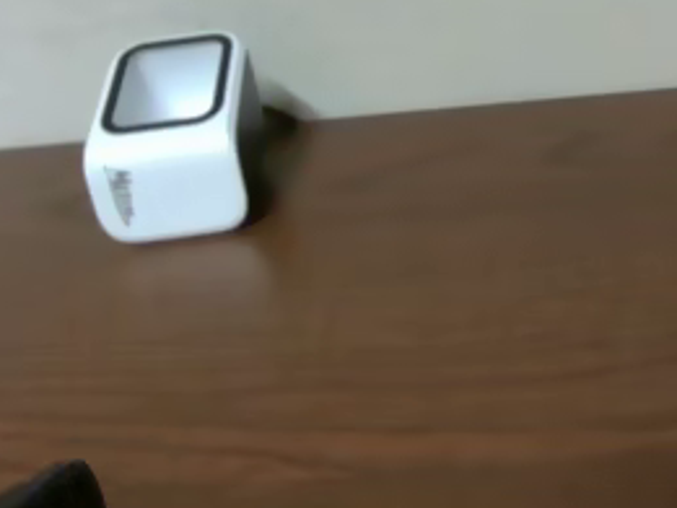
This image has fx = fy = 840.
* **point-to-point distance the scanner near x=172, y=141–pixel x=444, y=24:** 0.20 m.
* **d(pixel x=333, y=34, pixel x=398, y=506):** 0.37 m.
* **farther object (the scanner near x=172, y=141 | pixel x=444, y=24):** Pixel x=444, y=24.
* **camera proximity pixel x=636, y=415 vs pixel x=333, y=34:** Pixel x=636, y=415.
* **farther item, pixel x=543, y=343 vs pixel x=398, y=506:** Pixel x=543, y=343.
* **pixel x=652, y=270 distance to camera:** 0.39 m.
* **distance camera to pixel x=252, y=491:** 0.34 m.
